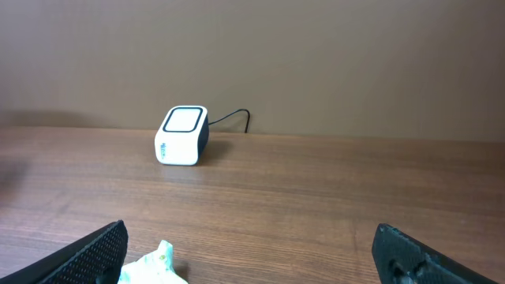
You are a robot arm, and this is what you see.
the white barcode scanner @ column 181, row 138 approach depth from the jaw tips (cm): 38
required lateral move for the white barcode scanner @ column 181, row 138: left
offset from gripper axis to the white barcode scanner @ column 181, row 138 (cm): 13 to the left, 13 down
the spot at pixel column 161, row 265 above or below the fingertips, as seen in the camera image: below
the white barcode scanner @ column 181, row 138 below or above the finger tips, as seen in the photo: above
